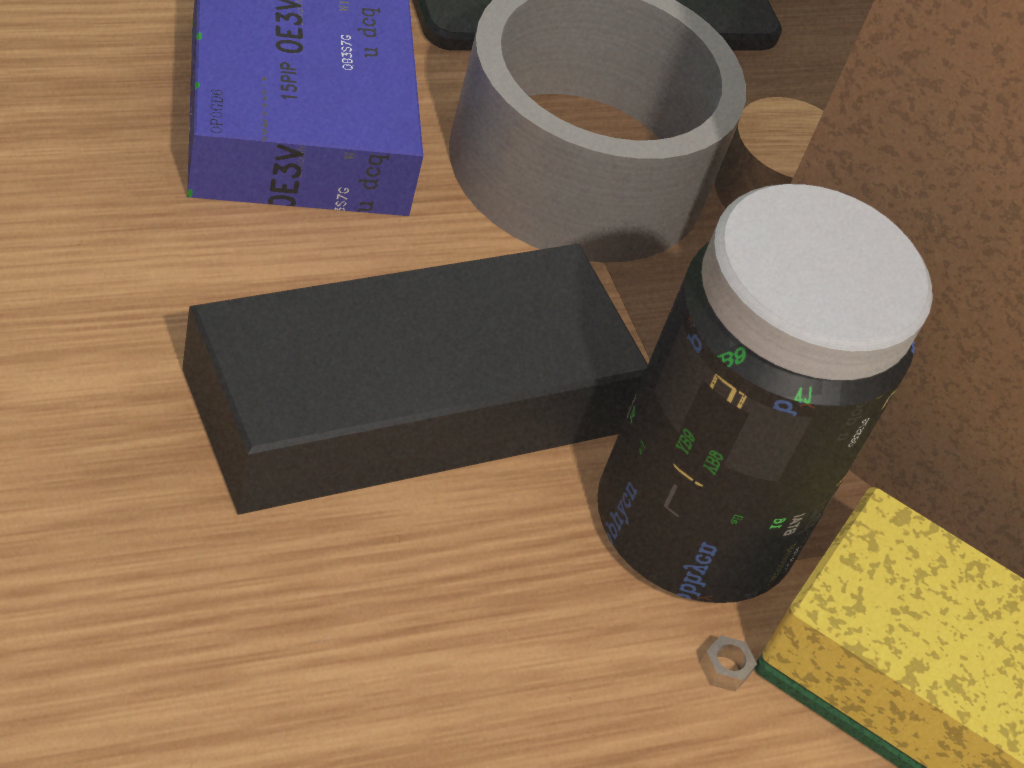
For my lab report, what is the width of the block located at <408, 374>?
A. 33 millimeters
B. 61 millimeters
B
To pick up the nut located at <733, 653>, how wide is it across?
13 millimeters
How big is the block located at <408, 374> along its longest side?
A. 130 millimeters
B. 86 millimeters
A
